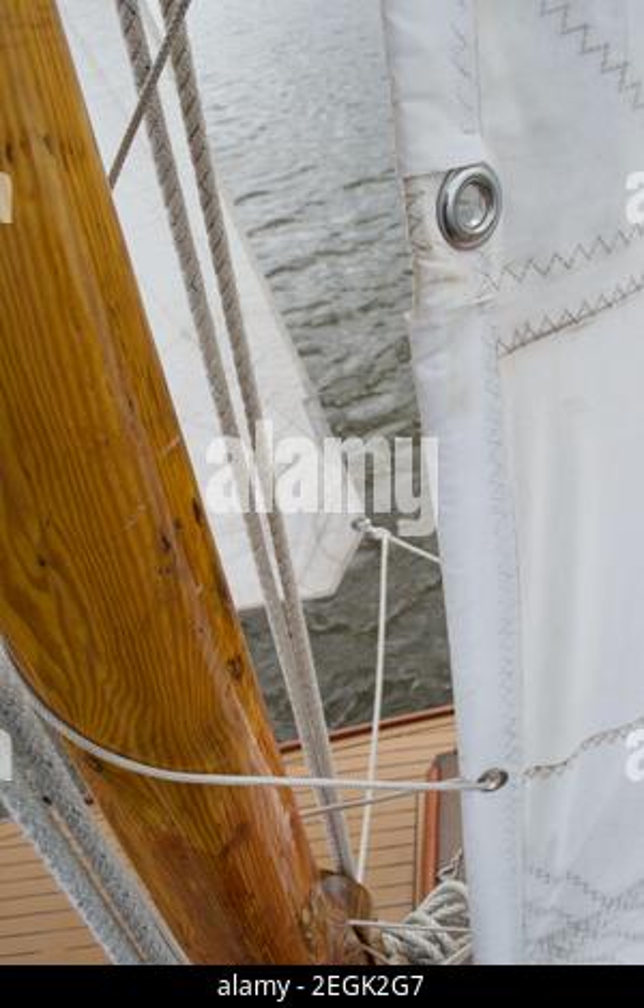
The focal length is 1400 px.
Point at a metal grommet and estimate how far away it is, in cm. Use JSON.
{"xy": [469, 206], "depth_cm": 62.2}
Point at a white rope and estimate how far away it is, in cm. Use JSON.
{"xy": [250, 779], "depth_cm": 69.4}
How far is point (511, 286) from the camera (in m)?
0.653
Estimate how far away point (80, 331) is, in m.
0.615
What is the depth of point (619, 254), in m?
0.686
